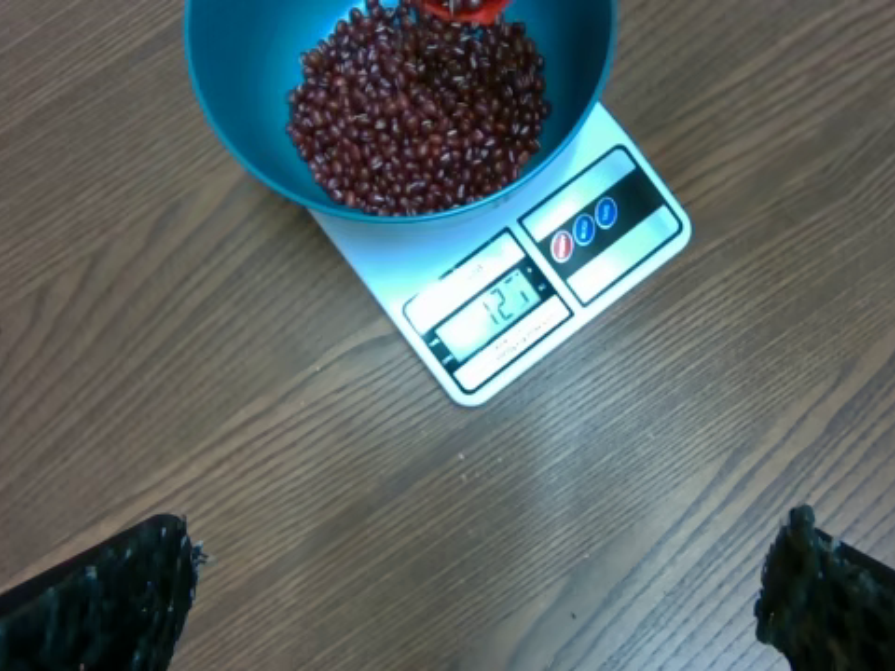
**Question:** Is the tool tip left of the blue bowl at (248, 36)? Return a boolean.
**Answer:** False

**Question:** What is the current distance between the fingertips and the white scale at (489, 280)? Report lengths in inches. Number only.
**Answer:** 8.5

**Question:** How far must you still advance to be level with the blue bowl? Report lengths in inches. Number only.
**Answer:** 8.8

